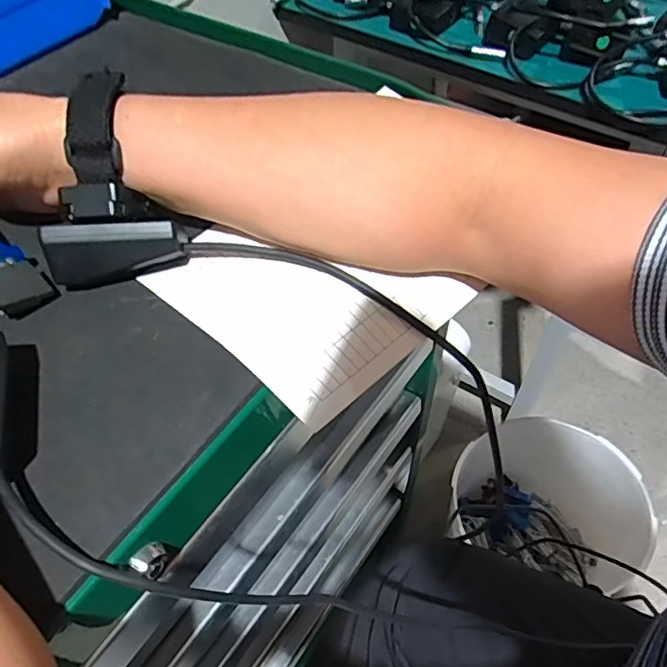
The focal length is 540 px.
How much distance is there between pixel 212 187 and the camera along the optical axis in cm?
29.3

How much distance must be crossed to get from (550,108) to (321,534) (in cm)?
57.6

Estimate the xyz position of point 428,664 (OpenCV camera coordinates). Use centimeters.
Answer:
(7.4, 25.7, 38.0)

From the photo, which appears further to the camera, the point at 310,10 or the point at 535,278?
the point at 310,10

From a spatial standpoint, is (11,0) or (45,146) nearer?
(45,146)

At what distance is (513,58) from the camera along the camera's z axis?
2.313 feet

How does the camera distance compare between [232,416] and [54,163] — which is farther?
[54,163]

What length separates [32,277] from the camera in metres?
0.306

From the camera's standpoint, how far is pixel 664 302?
8.89 inches

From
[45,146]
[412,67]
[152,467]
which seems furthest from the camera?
[412,67]

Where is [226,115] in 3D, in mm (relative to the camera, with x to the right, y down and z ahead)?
(-53, -105, 297)

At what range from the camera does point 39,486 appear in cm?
23.3

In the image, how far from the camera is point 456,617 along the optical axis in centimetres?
38.7

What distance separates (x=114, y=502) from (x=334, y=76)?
35.2cm

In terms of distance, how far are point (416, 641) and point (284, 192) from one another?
1.104ft

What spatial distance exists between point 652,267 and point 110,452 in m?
0.245

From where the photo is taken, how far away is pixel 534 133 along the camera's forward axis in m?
0.280

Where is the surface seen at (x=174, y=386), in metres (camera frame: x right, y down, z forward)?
(-0.077, 0.029, 0.265)

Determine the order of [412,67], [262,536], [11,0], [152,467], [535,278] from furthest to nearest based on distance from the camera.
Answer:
[412,67] → [11,0] → [262,536] → [535,278] → [152,467]

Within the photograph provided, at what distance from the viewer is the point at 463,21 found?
794 mm

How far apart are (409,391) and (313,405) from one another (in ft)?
1.054

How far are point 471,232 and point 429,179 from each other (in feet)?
0.111

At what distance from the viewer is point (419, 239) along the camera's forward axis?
291 millimetres
